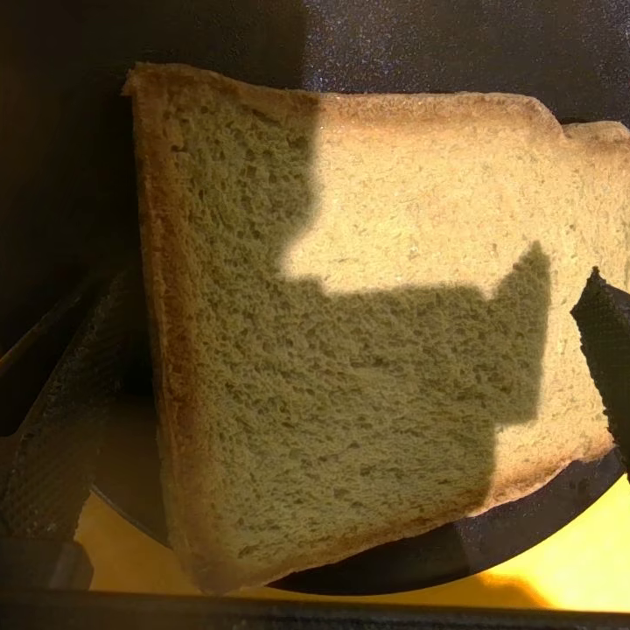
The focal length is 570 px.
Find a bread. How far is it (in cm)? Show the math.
Location: (381, 228)
Endpoints: (390, 94), (431, 527)
Apparent size = √((431 - 390)² + (527 - 94)²) = 435 px
True size ≈ 10.4 cm
Depth = focal length · true size / apparent size = 570 · 10.4 / 435 = 13.6 cm
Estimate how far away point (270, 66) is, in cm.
11.9
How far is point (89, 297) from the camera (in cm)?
10.2
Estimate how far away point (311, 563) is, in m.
0.128
